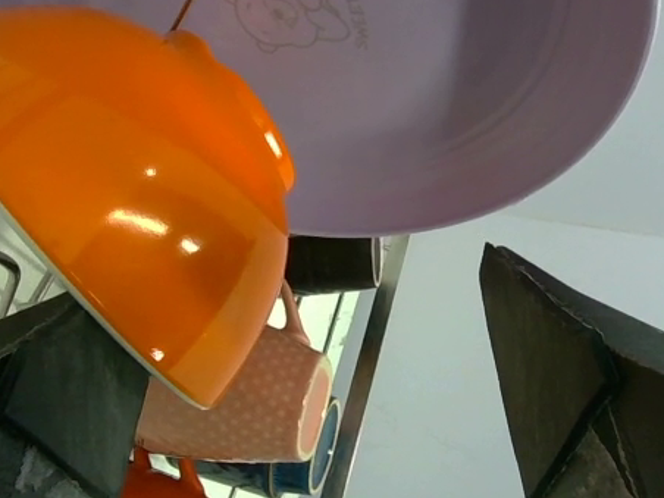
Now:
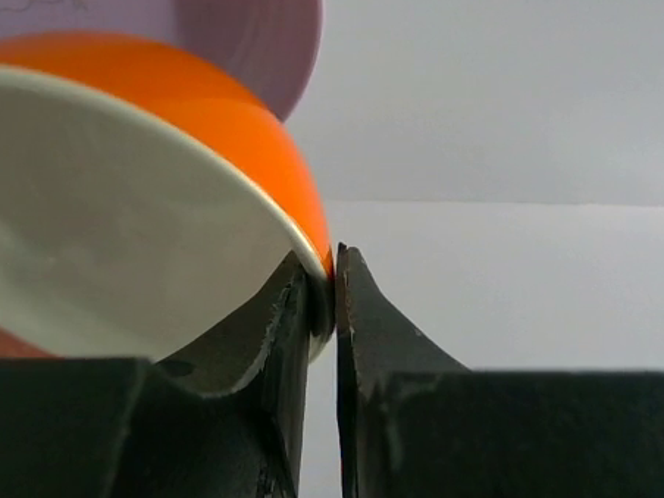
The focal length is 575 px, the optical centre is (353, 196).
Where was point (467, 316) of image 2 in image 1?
hidden
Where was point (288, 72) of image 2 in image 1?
[571, 132]
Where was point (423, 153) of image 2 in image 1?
[629, 183]
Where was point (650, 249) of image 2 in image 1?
out of view
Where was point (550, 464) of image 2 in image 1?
on the gripper
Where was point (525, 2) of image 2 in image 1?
out of view
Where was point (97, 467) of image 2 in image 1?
on the gripper
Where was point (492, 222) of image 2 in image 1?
out of view
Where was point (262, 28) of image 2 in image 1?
[552, 82]
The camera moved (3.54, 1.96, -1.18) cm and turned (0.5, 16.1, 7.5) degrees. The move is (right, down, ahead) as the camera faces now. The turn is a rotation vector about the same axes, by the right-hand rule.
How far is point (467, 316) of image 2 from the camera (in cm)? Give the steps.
Same point in image 1: hidden, so can't triangulate
Estimated depth ~ 85.1 cm
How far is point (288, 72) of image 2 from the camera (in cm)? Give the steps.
Same point in image 1: (571, 132)
Lens distortion: small
With the camera's turn undone = (571, 132) rotated by (-0.5, -16.1, -7.5) degrees = (391, 125)
Parallax in x = 391 - 288 = 103 px
Pixels from centre = 391 - 353 = 38 px
Depth = (focal length * move right - pixels from centre * move ahead) / parallax = (575 * 3.54 - 38 * (-1.18)) / 103 = (2035.5 - (-44.84)) / 103 = 2080.34 / 103 = 20.2 cm
